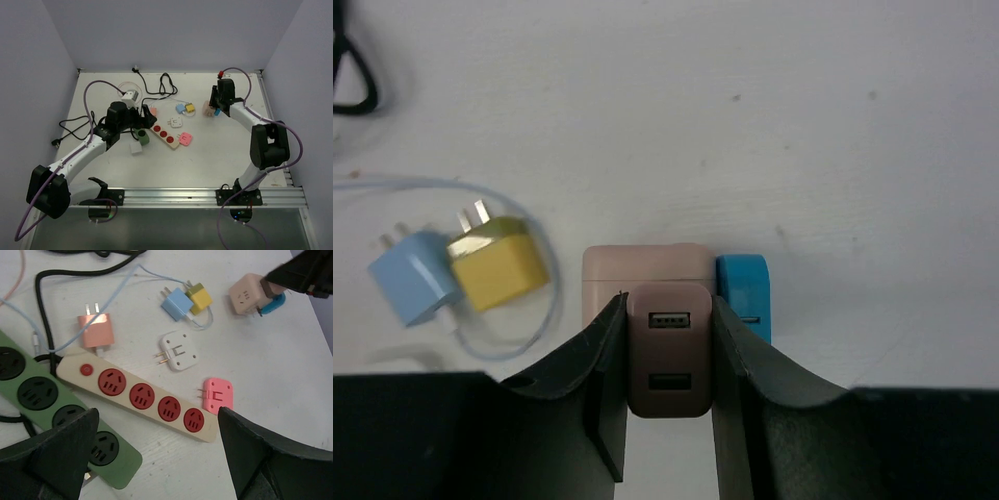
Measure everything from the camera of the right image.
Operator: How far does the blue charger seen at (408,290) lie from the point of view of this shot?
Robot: Somewhere near 231 millimetres.
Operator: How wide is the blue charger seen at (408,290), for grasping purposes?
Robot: That'd be about 41 millimetres.
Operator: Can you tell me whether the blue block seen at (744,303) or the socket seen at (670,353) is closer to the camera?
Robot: The socket sits closer.
